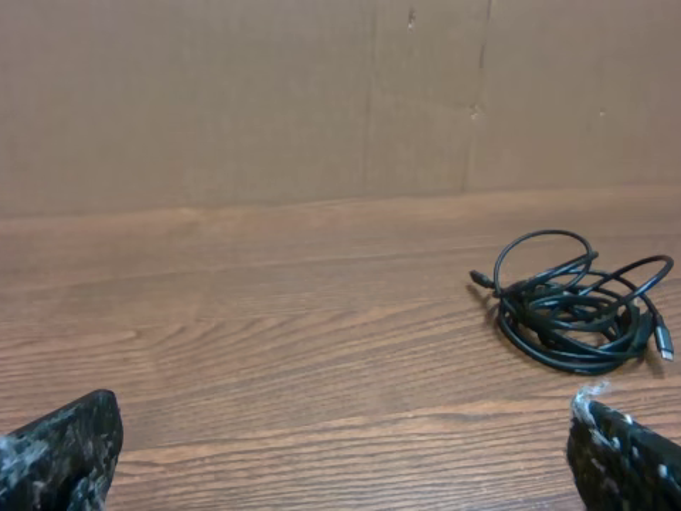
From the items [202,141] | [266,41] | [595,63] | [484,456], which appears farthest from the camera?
[595,63]

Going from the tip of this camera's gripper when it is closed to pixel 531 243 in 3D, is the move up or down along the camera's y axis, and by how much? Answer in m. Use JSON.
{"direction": "up", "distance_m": 0.048}

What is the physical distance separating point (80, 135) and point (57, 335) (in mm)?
274

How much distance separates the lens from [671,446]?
7.0 cm

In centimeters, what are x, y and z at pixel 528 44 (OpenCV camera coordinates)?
(24.2, -27.1, 58.3)

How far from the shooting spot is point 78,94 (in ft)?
1.72

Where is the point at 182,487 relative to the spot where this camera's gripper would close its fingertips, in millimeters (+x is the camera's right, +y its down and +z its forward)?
(-92, 99, 170)

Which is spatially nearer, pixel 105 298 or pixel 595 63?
pixel 105 298

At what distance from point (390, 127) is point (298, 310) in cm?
30.7

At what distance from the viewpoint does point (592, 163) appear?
0.68m

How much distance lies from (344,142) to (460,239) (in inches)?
7.82

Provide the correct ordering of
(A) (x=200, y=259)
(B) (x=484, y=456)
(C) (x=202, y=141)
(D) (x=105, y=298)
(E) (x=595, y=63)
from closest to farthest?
(B) (x=484, y=456), (D) (x=105, y=298), (A) (x=200, y=259), (C) (x=202, y=141), (E) (x=595, y=63)

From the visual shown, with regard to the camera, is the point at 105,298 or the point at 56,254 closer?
the point at 105,298

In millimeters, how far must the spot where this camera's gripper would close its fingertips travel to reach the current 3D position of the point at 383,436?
219

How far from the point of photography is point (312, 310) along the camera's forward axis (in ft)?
1.36

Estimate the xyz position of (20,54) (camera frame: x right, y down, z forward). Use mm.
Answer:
(-343, -215, 499)

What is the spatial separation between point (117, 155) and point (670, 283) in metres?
0.63

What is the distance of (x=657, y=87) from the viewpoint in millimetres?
642

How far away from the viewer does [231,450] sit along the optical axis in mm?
287

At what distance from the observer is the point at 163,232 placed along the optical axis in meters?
0.54

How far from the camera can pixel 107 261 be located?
48.4 centimetres

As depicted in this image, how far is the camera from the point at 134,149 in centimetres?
56.3

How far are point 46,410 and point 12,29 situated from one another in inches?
16.11

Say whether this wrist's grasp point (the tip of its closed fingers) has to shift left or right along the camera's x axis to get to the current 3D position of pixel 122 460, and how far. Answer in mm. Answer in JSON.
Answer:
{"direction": "left", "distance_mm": 133}

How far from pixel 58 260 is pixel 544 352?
477 millimetres

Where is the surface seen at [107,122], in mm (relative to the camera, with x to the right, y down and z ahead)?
(-273, -155, 544)

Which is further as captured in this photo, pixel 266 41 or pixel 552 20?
pixel 552 20
